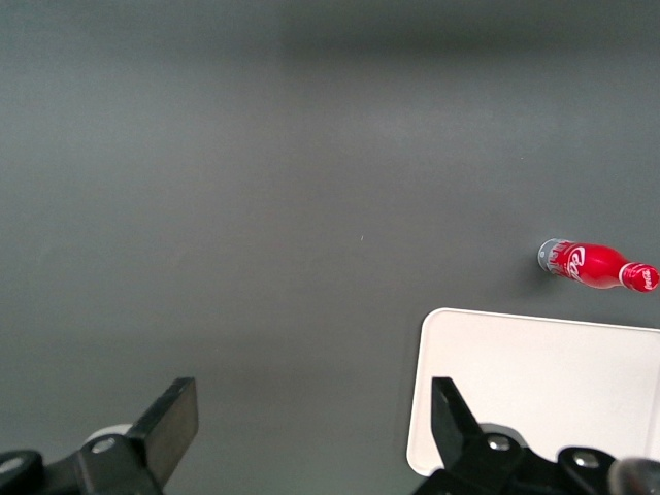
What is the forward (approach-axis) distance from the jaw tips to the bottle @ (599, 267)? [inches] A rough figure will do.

11 in along the approach axis.

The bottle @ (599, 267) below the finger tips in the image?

No.

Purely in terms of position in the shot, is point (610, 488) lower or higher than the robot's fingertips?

In the shot, point (610, 488) appears lower than the robot's fingertips.

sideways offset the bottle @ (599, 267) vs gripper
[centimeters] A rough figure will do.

30 cm right.

